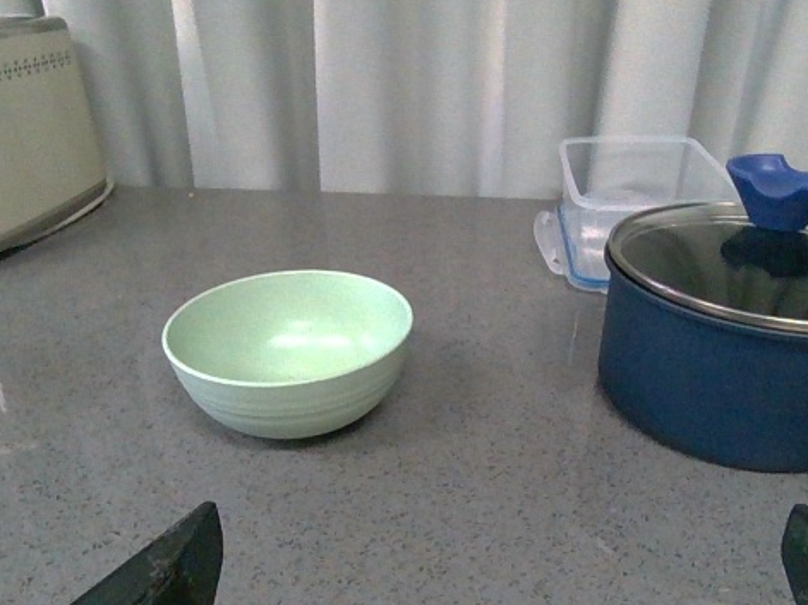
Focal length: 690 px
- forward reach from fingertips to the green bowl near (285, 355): 30.0 centimetres.
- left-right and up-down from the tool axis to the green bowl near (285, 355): Left 10.2 centimetres / down 13.9 centimetres.
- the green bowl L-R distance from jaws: Left 10.2 centimetres.
